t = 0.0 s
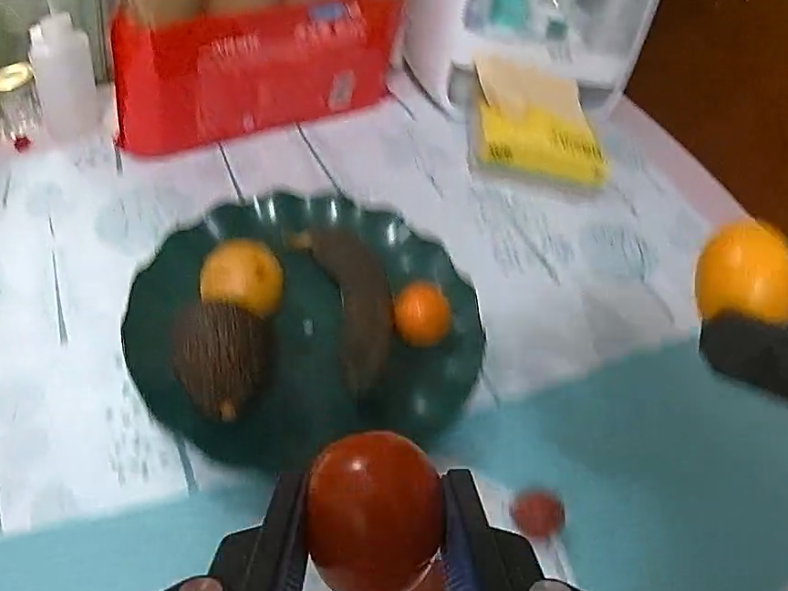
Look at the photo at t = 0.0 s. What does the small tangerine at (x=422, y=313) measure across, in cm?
4 centimeters
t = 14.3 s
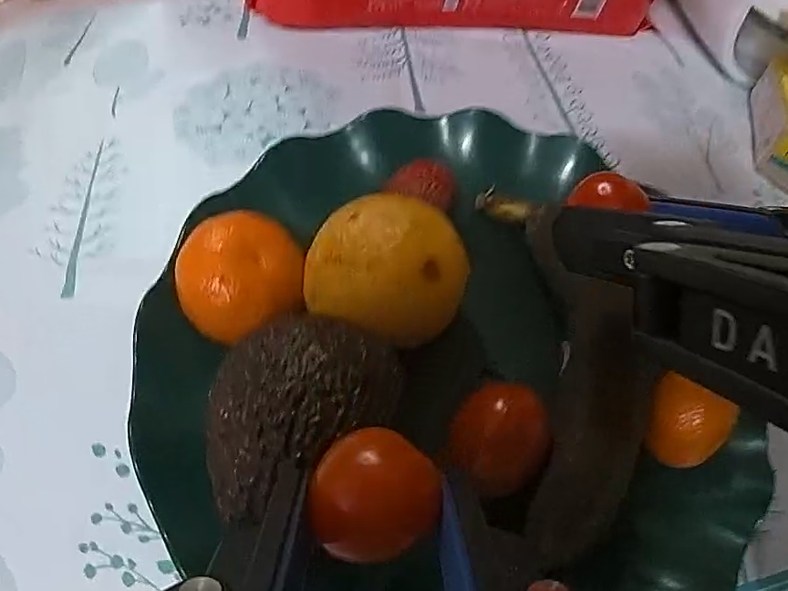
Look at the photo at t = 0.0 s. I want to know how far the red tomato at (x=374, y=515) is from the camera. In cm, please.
11 centimeters
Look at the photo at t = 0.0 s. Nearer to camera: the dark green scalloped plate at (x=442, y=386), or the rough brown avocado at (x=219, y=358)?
the rough brown avocado
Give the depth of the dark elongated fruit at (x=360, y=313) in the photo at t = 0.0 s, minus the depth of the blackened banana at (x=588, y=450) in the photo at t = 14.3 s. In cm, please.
20 centimeters
